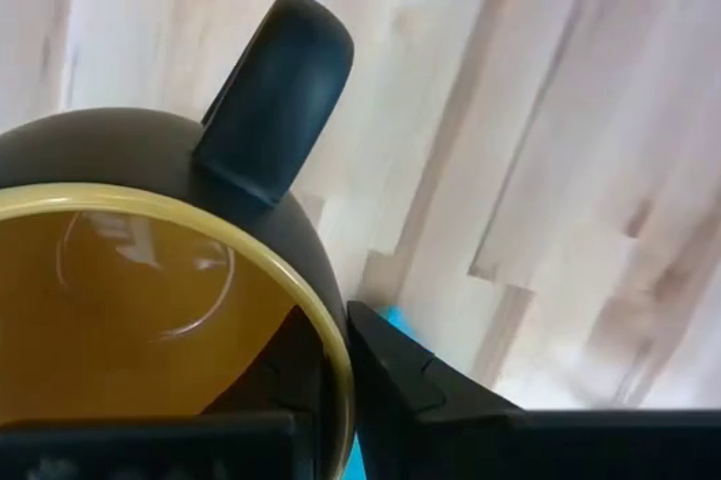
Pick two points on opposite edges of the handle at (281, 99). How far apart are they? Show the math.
Real size ≈ 2.1 cm
Endpoints: (232, 71), (325, 125)
Size in the image = √((325 − 232)² + (125 − 71)²) = 108 px
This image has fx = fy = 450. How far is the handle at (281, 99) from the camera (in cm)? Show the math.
Depth = focal length × real size ÷ size in the image = 450 × 2.1 ÷ 108 = 8.8 cm
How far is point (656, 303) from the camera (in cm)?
25.8
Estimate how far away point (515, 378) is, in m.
0.267
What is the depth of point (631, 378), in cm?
27.2
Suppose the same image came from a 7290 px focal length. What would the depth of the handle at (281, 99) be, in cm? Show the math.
Depth = focal length × real size ÷ size in the image = 7290 × 2.1 ÷ 108 = 141.8 cm
